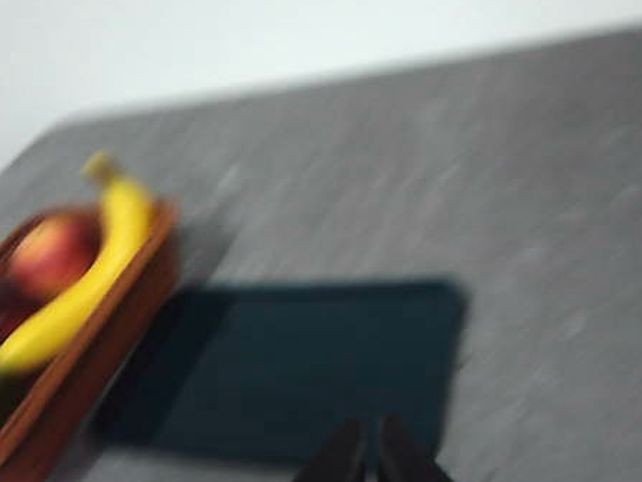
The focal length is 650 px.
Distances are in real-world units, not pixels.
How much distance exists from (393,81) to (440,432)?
470mm

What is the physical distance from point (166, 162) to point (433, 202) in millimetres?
381

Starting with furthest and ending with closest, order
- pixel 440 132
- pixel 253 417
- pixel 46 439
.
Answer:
pixel 440 132 → pixel 46 439 → pixel 253 417

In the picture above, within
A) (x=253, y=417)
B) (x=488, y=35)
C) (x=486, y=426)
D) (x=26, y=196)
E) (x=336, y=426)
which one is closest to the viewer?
(x=486, y=426)

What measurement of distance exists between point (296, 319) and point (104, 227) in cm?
21.2

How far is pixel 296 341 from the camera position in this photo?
1.580ft

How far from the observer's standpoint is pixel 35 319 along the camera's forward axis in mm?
542

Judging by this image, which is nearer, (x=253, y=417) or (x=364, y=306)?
(x=253, y=417)

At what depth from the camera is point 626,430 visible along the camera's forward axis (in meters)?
0.340

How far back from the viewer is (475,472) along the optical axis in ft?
1.167

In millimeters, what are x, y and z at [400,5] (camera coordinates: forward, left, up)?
(727, -88, 258)

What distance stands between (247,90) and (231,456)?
56.9 centimetres

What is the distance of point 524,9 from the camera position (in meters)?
0.682

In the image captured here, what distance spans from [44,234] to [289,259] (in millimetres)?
212

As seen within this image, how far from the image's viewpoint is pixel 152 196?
0.743m

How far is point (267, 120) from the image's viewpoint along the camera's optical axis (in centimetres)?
78.9

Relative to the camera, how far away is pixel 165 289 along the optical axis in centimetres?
57.9

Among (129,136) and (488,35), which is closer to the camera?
(488,35)

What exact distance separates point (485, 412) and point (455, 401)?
0.021 m

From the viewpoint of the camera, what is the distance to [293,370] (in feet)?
1.512

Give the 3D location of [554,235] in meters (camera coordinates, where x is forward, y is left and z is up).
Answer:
(0.469, -0.172, 0.004)

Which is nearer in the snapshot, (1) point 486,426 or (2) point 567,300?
(1) point 486,426

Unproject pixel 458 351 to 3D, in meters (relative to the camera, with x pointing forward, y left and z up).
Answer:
(0.423, -0.091, -0.073)
